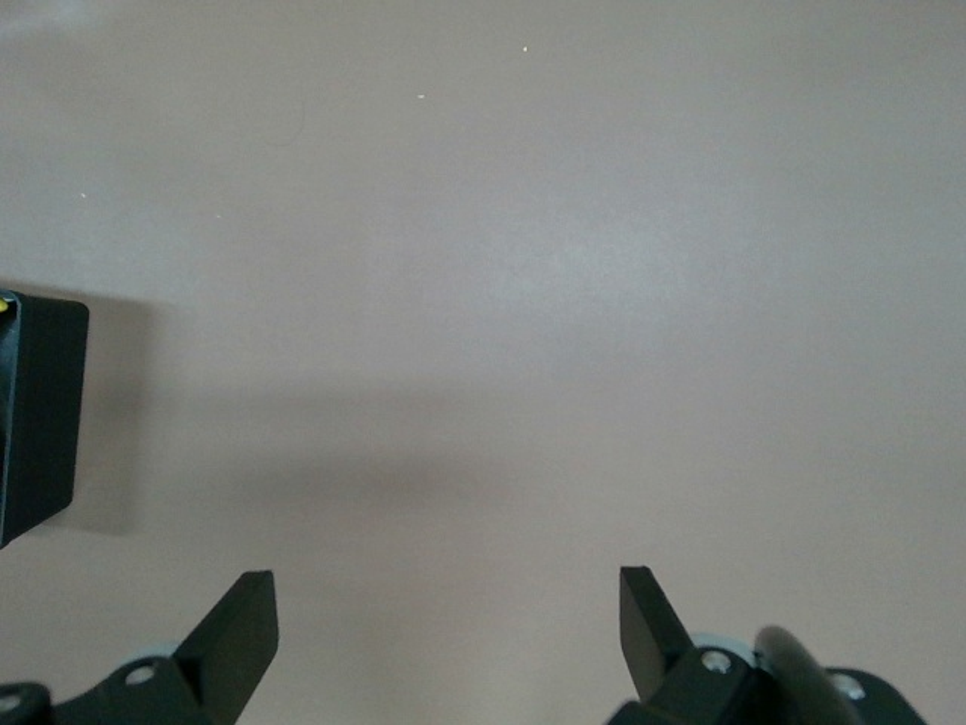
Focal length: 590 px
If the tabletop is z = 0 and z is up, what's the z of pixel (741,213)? Approx. 0.00m
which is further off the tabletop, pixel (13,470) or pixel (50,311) Pixel (13,470)
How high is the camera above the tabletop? Approx. 0.60m
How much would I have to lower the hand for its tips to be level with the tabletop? Approx. 0.44m
